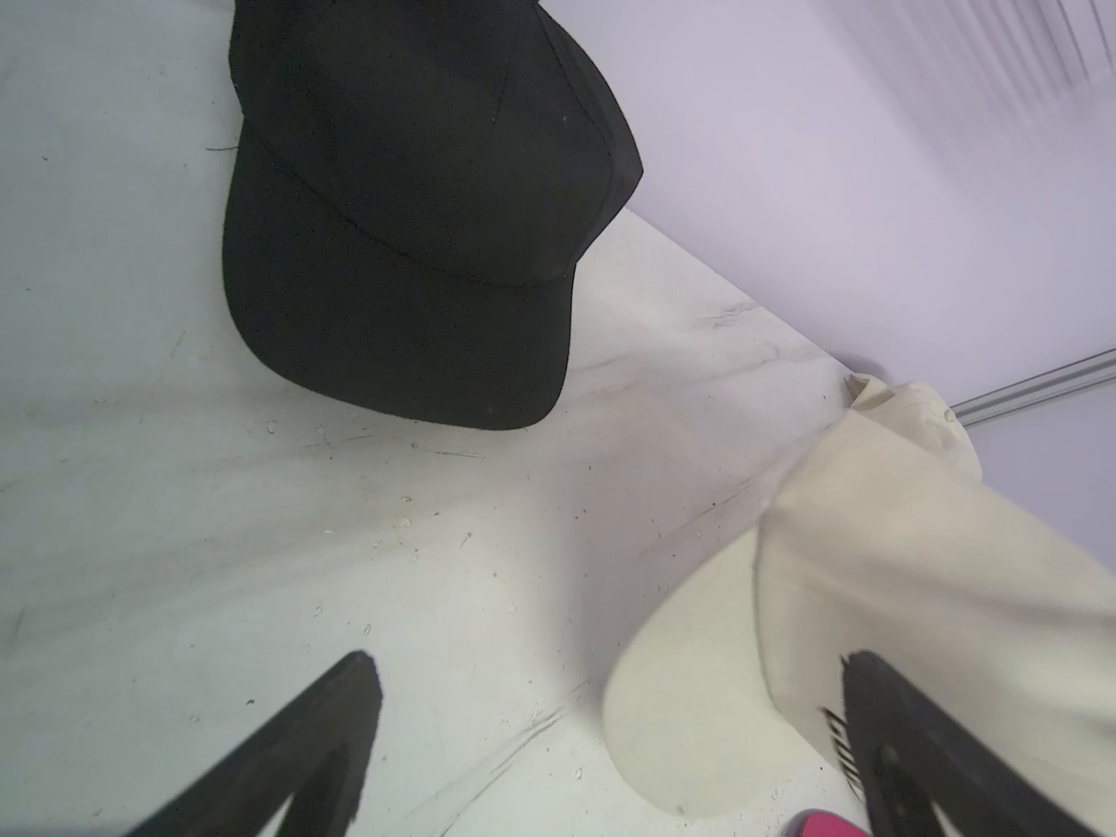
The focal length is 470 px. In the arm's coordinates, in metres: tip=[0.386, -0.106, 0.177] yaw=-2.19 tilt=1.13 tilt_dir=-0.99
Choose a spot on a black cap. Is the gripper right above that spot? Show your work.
Black cap: pixel (439, 164)
Where the gripper would land: (392, 694)
Gap right in the image: about -0.049 m (measured in the arm's xy plane; from this camera angle, the point appears right of the landing spot)
Gap up in the image: about 0.197 m
Image right, in the arm's axes = (cos(yaw), sin(yaw)) = (cos(-2.19), sin(-2.19)) = (-0.580, -0.814)
Image up, in the arm's axes = (-sin(yaw), cos(yaw)) = (0.814, -0.580)
Move = gap right * image right + gap up * image up = -0.049 * (-0.580, -0.814) + 0.197 * (0.814, -0.580) = (0.189, -0.074) m
New position = tip + move = (0.386, -0.106) + (0.189, -0.074) = (0.575, -0.180) m
Distance to move = sqrt(0.189^2 + (-0.074)^2) = 0.203 m
Lined up (within 0.02 m)? 0.203 >= 0.02, so no
